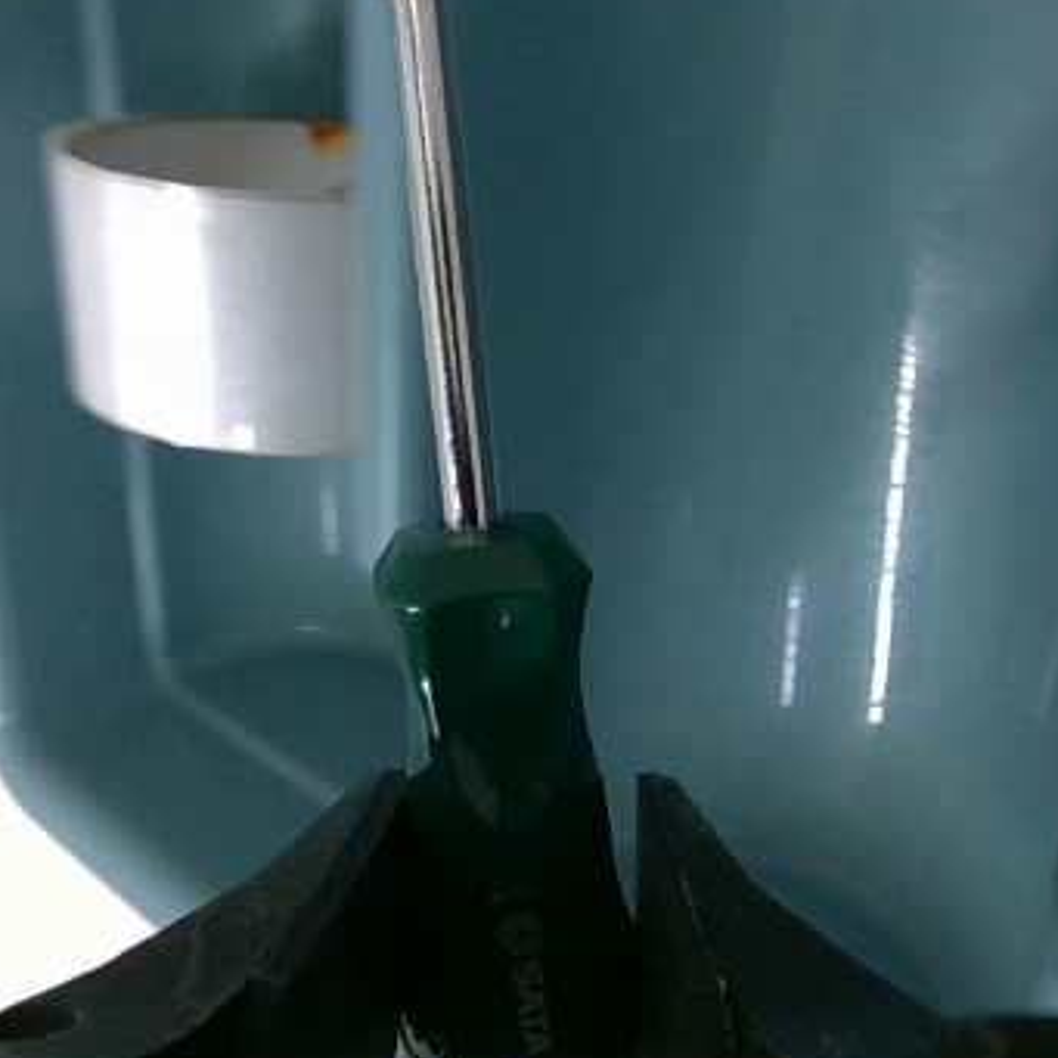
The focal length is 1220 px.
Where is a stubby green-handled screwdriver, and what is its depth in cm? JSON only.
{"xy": [519, 1031], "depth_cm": 12.3}
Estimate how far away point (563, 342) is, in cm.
19.7
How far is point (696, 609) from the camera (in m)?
0.224
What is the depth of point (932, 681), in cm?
20.5
